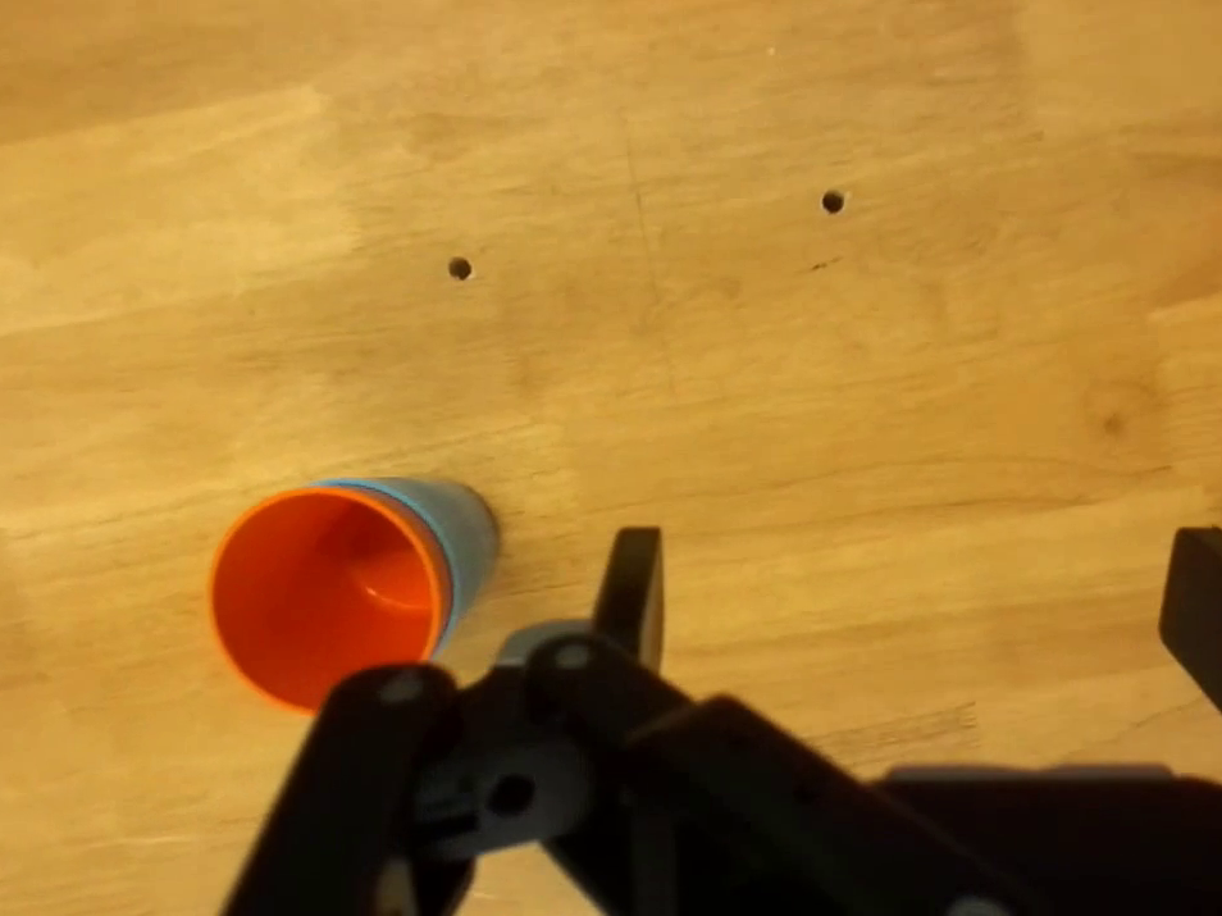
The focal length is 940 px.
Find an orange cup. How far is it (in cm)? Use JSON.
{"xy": [315, 610], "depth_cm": 36.3}
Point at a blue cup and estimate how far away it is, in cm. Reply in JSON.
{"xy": [469, 531], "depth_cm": 36.8}
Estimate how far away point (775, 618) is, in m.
0.413
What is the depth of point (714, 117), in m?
0.390
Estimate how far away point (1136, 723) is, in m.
0.411
